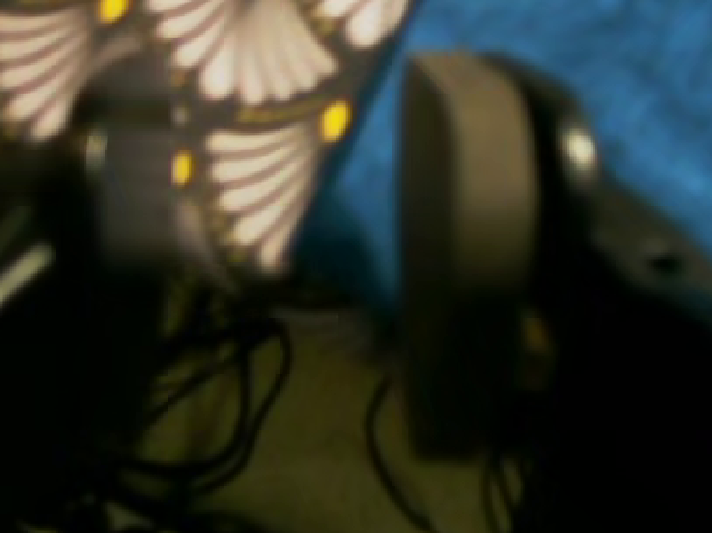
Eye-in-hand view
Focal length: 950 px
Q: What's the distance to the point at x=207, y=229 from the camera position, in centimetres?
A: 14.4 cm
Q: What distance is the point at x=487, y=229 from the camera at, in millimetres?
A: 91 mm
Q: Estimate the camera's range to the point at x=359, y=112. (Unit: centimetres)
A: 15.0 cm
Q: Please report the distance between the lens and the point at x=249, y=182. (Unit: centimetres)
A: 14.6 cm
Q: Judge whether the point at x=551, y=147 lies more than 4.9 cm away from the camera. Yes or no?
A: yes
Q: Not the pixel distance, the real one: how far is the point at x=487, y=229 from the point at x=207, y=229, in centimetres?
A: 6.3 cm
